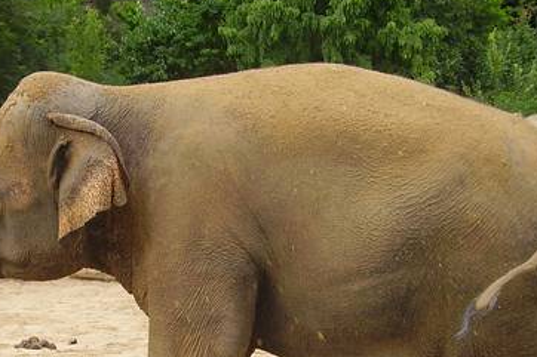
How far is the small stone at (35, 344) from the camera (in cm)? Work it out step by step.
Edge pixels: (14, 345), (57, 346)
Real span ≈ 33.9 cm
Span in pixels = √((57 − 14)² + (346 − 345)²) = 43 px
Focal length ≈ 1140 px
Distance from the camera = focal length × real span / span in pixels = 1140 × 33.9 / 43 = 898.7 cm
